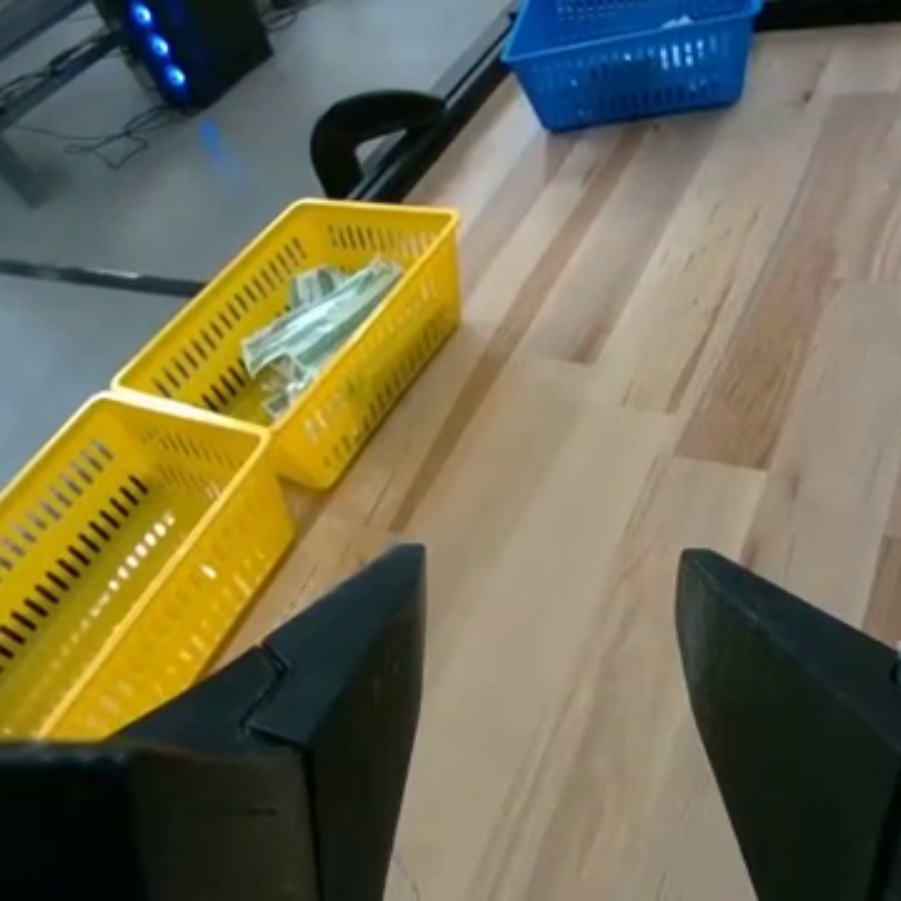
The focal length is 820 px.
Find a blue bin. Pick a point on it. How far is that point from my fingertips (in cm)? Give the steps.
Where the fingertips would meet: at (560, 602), depth ≈ 11.0 cm
Blue bin: at (611, 66), depth ≈ 50.8 cm
Forward = object depth − fingertip depth = 50.8 − 11.0 = 39.8 cm
Right of the fingertips ≈ 7.0 cm
Down from the fingertips ≈ -26.7 cm
Total distance = √(forward² + right² + down²) = √(39.8² + 7.0² + (-26.7)²) = 48.4 cm
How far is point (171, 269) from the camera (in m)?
2.450
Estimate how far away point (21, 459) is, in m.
1.996
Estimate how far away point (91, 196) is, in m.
2.995
